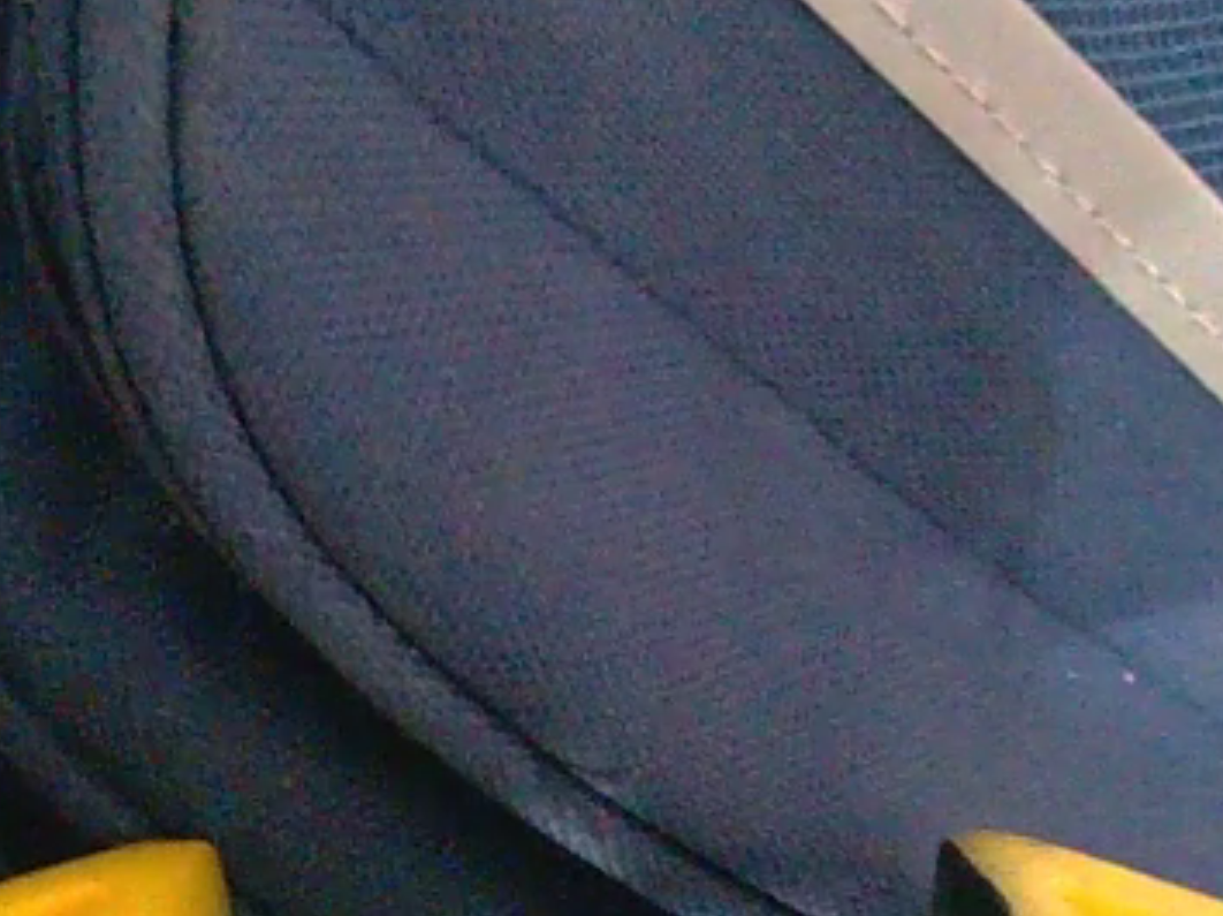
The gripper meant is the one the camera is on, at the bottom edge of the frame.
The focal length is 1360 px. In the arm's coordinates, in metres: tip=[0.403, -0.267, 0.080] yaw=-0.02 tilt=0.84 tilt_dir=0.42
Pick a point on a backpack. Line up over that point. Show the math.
Backpack: at (568, 264)
Going straight down, the gripper lands at: (468, 856)
Gap right in the picture ≈ 0.007 m
Gap up in the picture ≈ 0.044 m
Picture right, in the arm's axes = (cos(yaw), sin(yaw)) = (cos(-0.02), sin(-0.02)) = (1.000, -0.020)
Picture up, in the arm's axes = (-sin(yaw), cos(yaw)) = (0.020, 1.000)
Move = gap right · picture right + gap up · picture up = 0.007 · (1.000, -0.020) + 0.044 · (0.020, 1.000) = (0.008, 0.044) m
New position = tip + move = (0.403, -0.267) + (0.008, 0.044) = (0.411, -0.223) m
Distance to move = √(0.008² + 0.044²) = 0.045 m
Lined up before the move (within 0.02 m)? 0.045 ≥ 0.02, so no
